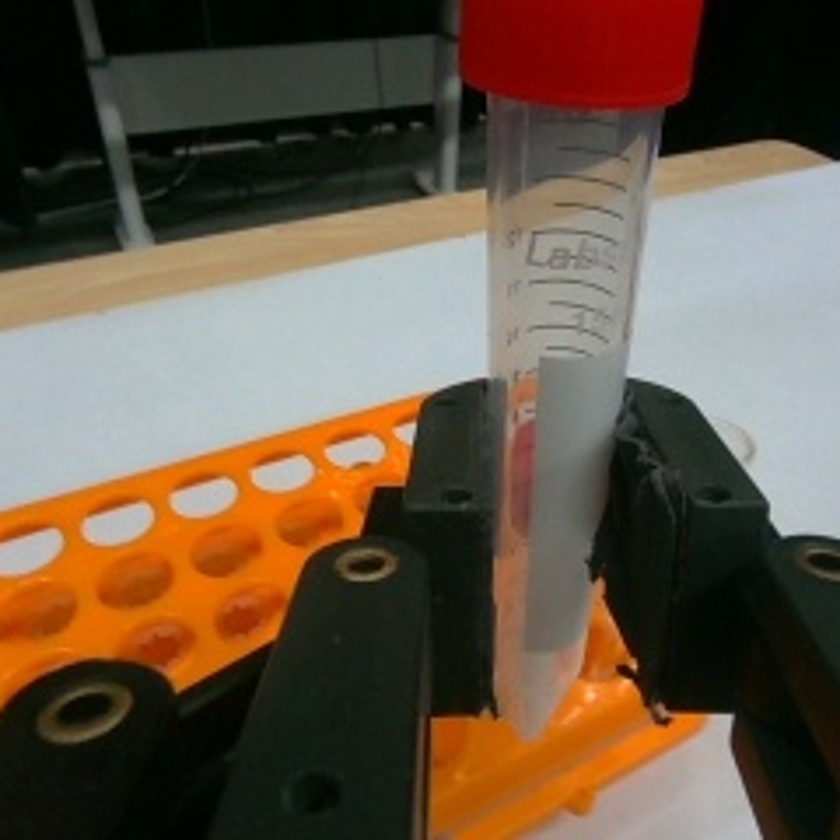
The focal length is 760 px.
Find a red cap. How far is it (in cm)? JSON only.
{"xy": [575, 54], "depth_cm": 5.8}
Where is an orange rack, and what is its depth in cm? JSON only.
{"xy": [138, 568], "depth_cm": 19.4}
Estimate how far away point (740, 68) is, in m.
1.353
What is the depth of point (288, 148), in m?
2.153
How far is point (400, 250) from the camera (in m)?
0.432
